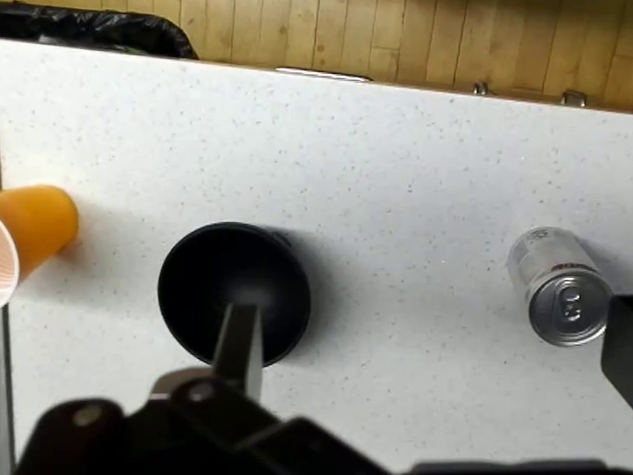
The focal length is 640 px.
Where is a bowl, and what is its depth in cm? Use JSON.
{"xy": [219, 281], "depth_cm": 54.0}
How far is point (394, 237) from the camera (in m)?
0.53
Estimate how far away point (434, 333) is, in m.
0.55
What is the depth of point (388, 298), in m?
0.54
